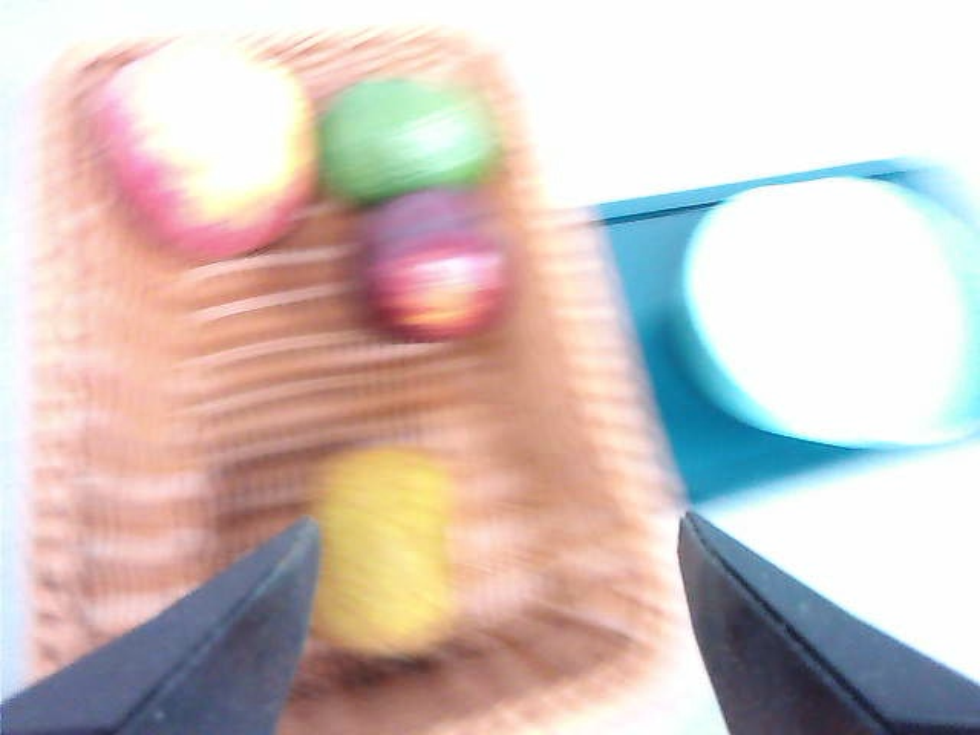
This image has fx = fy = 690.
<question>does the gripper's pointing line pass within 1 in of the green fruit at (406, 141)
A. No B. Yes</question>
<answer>A</answer>
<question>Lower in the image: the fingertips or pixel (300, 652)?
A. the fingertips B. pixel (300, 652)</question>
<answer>B</answer>
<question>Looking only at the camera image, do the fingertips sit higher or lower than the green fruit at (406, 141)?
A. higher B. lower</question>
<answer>B</answer>
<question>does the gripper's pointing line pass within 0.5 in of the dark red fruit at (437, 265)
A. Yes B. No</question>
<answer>B</answer>
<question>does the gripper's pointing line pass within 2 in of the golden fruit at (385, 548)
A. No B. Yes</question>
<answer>A</answer>
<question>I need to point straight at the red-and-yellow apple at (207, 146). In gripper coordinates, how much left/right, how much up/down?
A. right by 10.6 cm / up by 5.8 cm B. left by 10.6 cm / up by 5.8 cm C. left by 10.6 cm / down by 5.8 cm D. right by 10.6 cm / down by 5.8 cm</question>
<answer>B</answer>
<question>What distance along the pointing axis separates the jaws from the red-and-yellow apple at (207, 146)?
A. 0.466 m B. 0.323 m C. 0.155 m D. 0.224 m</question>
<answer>C</answer>
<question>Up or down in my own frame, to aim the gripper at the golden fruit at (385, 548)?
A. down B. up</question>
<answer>A</answer>
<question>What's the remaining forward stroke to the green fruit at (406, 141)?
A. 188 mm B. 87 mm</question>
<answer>A</answer>
